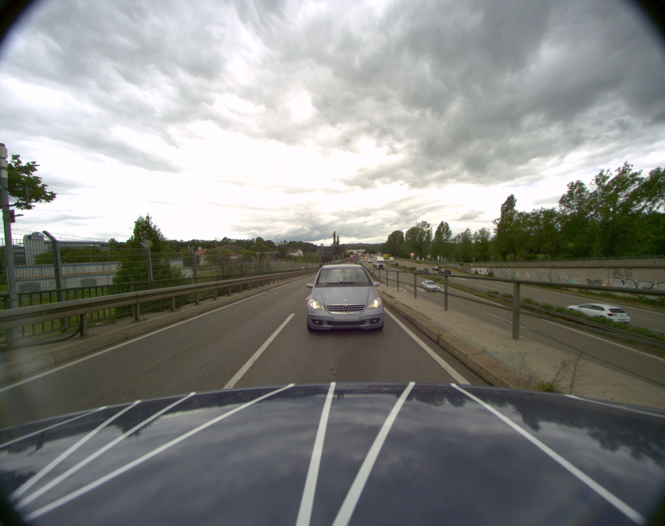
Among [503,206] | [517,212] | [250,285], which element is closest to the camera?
[250,285]

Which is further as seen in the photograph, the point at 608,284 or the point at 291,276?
the point at 608,284

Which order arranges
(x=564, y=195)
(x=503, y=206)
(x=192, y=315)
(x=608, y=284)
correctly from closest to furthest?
(x=192, y=315) → (x=608, y=284) → (x=564, y=195) → (x=503, y=206)

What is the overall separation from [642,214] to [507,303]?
33.8m

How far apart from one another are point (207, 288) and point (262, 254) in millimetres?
18091

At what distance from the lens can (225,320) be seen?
24.3 ft

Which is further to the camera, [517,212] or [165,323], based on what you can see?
[517,212]

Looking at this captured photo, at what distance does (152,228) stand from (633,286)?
46.5 meters

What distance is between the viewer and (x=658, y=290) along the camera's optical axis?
2493 cm

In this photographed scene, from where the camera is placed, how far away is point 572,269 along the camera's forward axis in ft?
112

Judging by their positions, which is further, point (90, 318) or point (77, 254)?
point (77, 254)

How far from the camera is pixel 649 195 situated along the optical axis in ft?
121

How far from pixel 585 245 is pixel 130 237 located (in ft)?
237

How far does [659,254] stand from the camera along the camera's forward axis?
3167 centimetres

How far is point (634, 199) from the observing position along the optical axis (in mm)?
38266

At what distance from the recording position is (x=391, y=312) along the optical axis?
7898mm

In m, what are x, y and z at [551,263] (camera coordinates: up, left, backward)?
(0.34, -41.96, -45.08)

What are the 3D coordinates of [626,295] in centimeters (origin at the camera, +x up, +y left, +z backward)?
(-355, -3482, -2780)

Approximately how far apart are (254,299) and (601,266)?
1690 inches

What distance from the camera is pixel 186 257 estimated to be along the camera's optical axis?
9.72m

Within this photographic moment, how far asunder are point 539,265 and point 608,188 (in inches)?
711

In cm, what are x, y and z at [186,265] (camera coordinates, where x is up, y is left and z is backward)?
(-1, 609, -966)

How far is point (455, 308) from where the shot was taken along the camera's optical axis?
25.4 m
